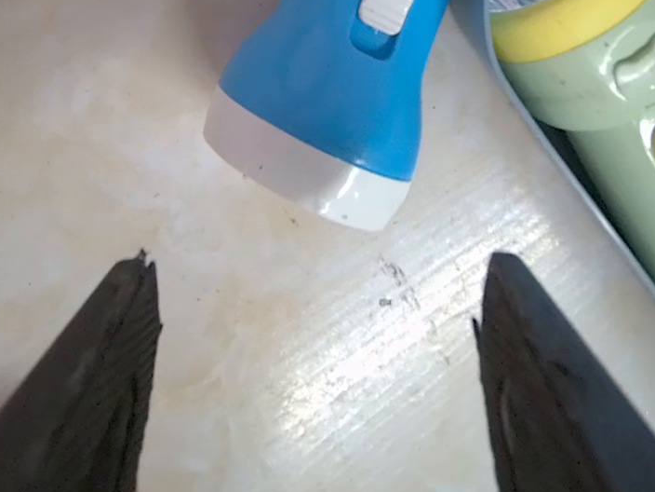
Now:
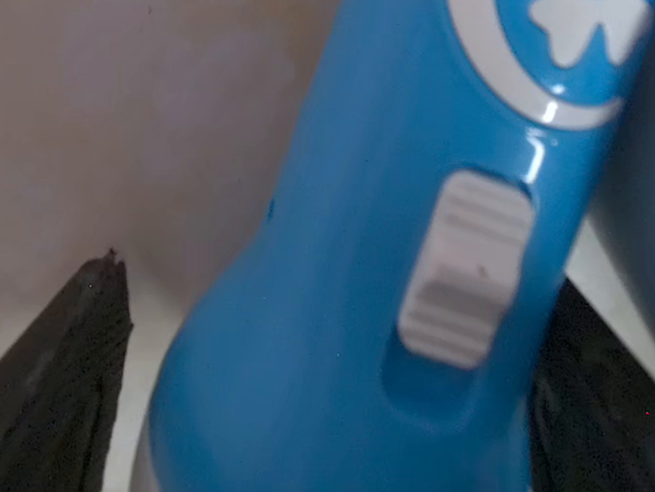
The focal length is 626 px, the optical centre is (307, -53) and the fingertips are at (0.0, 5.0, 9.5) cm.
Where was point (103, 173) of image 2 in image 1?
out of view
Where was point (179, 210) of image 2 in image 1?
[223, 17]
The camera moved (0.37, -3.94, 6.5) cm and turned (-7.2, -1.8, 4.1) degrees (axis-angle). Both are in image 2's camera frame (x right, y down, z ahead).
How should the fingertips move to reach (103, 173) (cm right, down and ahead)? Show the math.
In image 1: out of view, so can't triangulate
Depth by eye ≈ 9.4 cm
Right of the camera ≈ -3.1 cm
Down from the camera ≈ 3.2 cm
From the fingertips = (right, down, depth) - fingertips = (-3.1, 3.2, 9.4) - (0.0, 5.0, 9.5) = (-3.1, -1.8, -0.1) cm
Between the fingers? maybe
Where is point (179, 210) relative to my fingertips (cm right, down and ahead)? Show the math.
In image 1: (223, 17)
Lens distortion: small
With the camera's turn undone = (223, 17) rotated by (7.2, 1.8, -4.1) degrees = (246, -57)
Shift in y = -57 - 210 = -267 px
Pixels from centre = -57 - (-53) = -4 px
Depth = (focal length · move down - pixels from centre · move ahead) / shift = (626 · (-3.94) - (-4) · 6.5) / (-267) = (-2466.44 - (-26)) / (-267) = -2440.44 / (-267) = 9.1 cm
Right of the camera ≈ -1.9 cm
Down from the camera ≈ 3.6 cm
From the fingertips = (right, down, depth) - fingertips = (-1.9, 3.6, 9.1) - (0.0, 5.0, 9.5) = (-1.9, -1.4, -0.4) cm
Between the fingers? maybe
